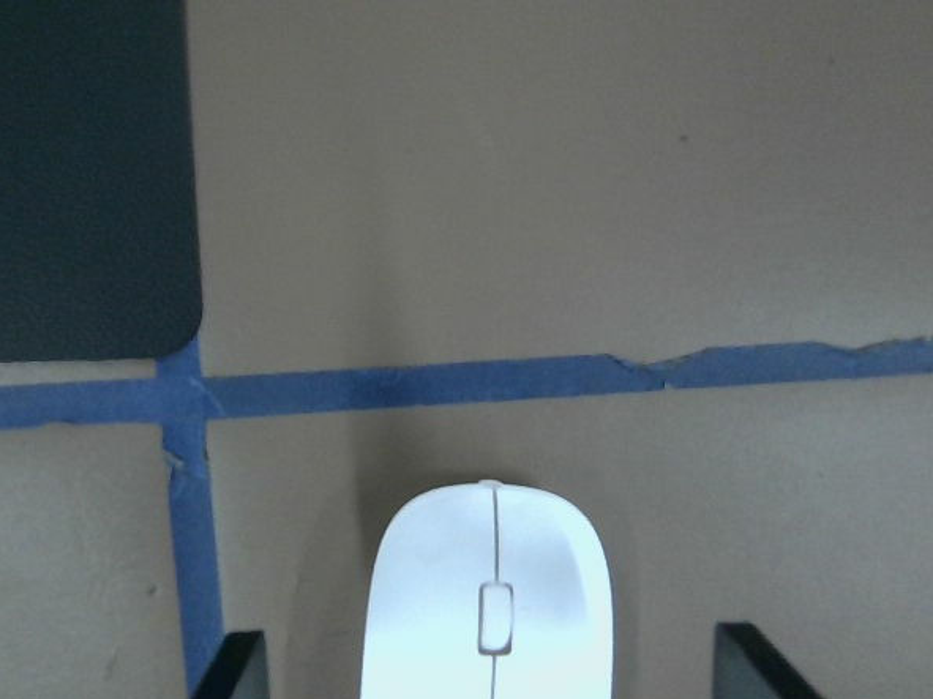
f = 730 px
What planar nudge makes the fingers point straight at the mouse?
Lining up the fingers on the mouse means moving them 0.001 meters to the right and 0.005 meters down.
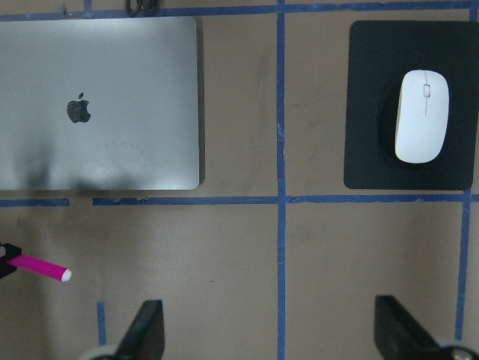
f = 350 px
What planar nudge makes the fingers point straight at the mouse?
Lining up the fingers on the mouse means moving them 0.202 meters to the right and 0.115 meters up.
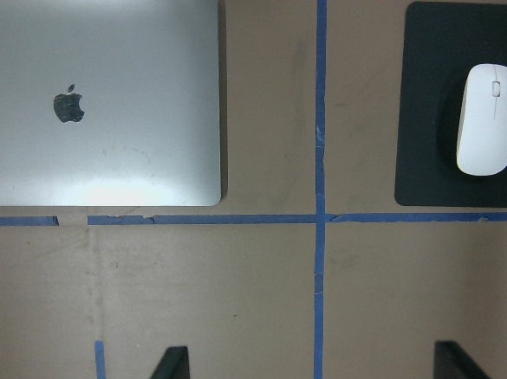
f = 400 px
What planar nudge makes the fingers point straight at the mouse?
Lining up the fingers on the mouse means moving them 0.195 meters to the right and 0.137 meters up.
